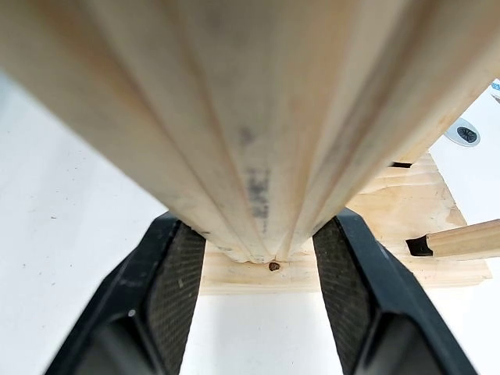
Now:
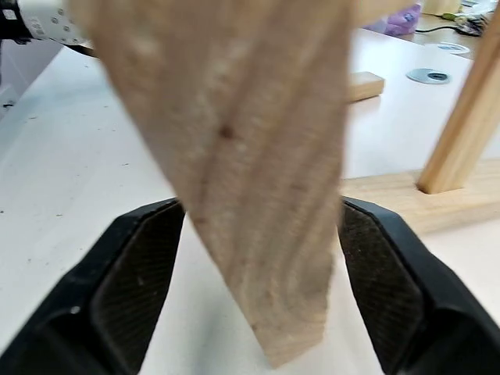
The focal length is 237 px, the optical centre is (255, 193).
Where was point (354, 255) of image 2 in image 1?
on the gripper
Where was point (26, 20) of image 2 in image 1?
out of view
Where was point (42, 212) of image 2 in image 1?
[33, 194]
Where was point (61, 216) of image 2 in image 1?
[51, 202]
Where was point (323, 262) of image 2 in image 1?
moved
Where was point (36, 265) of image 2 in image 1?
[27, 257]
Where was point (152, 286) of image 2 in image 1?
on the gripper
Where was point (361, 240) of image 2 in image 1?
on the gripper
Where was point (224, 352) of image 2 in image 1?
out of view
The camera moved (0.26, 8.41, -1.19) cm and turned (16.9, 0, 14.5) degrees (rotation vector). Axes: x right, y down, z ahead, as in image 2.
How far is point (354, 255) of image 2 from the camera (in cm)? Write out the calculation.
Match in image 1: it moves with the camera, so can't triangulate
Depth ≈ 7.8 cm
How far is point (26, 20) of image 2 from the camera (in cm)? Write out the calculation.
Match in image 1: out of view, so can't triangulate
Depth ≈ 24.3 cm
